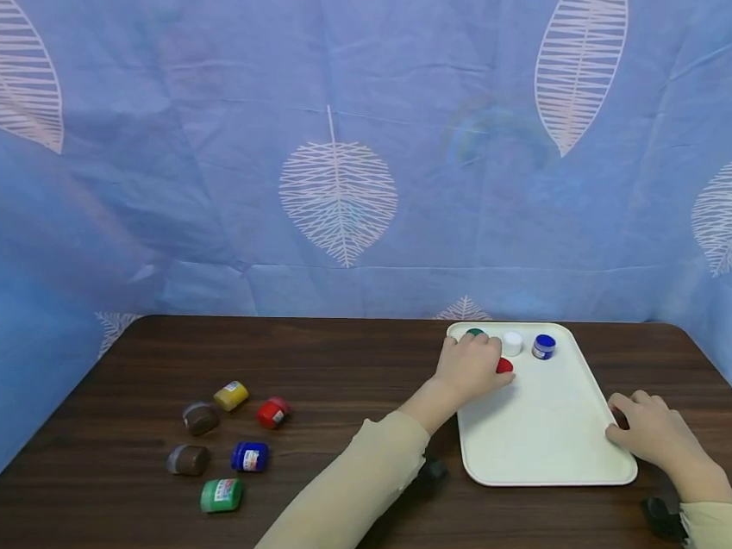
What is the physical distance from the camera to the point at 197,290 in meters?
0.753

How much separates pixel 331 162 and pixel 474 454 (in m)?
0.460

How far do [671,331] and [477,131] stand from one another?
0.554 m

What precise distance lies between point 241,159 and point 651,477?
67.9 centimetres

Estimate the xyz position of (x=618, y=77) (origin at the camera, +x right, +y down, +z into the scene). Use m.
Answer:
(0.297, -0.259, 0.450)

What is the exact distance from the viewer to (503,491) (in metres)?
0.480

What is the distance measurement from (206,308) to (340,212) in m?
0.354

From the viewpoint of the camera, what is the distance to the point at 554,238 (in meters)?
0.597

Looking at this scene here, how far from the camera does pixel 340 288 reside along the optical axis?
724 mm

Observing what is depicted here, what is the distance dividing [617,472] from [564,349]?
222 mm

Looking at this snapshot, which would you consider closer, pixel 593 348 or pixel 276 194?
pixel 276 194

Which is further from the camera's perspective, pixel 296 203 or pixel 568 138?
pixel 296 203

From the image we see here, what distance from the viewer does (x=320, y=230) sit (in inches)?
24.81

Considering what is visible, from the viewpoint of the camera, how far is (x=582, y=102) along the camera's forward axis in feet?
1.523

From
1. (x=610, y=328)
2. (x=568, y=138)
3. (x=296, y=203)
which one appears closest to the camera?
(x=568, y=138)

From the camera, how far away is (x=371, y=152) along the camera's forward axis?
54.5cm

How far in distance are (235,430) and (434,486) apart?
0.280 meters

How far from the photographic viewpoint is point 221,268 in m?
0.706

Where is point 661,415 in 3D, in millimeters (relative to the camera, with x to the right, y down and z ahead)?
(364, 194, 469)

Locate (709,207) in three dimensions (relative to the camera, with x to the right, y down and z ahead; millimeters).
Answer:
(523, -113, 567)

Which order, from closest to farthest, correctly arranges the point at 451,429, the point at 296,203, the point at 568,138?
the point at 568,138 < the point at 451,429 < the point at 296,203

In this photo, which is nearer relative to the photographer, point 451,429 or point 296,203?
point 451,429

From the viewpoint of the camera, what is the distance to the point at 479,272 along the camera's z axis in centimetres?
66.9
